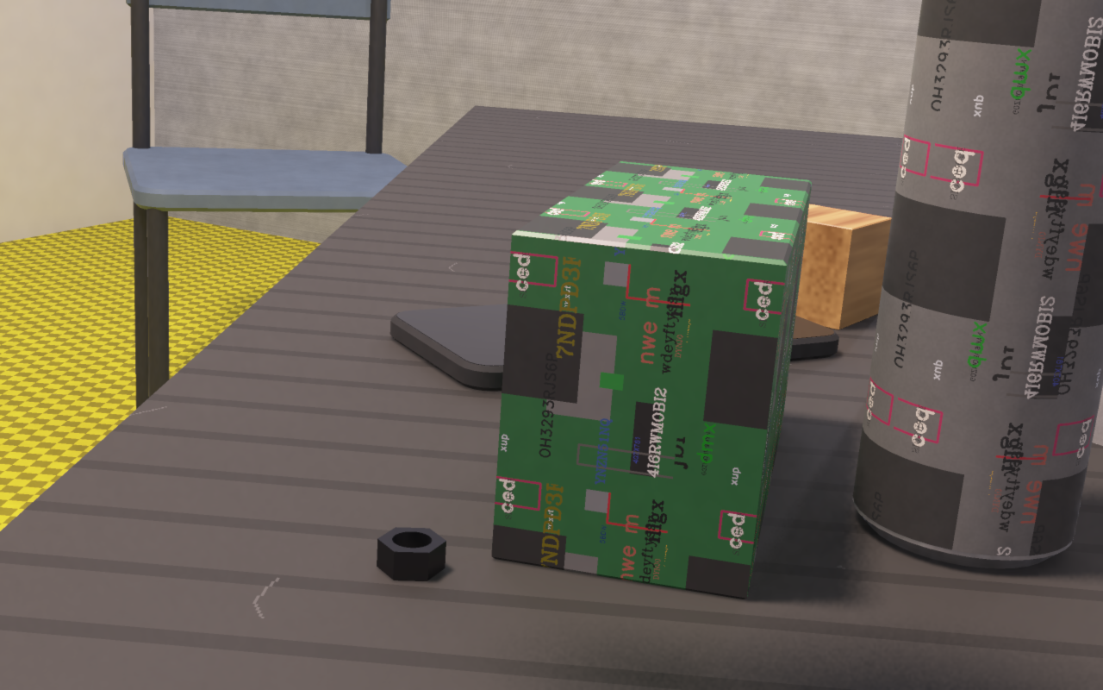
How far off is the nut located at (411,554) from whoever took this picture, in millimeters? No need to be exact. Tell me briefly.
283 mm from the camera.
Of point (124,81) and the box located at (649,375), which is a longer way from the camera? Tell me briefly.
Point (124,81) is further away.
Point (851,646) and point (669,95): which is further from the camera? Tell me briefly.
Point (669,95) is farther.
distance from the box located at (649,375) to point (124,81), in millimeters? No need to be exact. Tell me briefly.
Just about 3797 mm.
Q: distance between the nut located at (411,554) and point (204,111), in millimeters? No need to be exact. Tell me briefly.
3759 mm
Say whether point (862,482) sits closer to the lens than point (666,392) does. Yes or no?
No
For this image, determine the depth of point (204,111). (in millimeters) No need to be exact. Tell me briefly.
3846 mm.
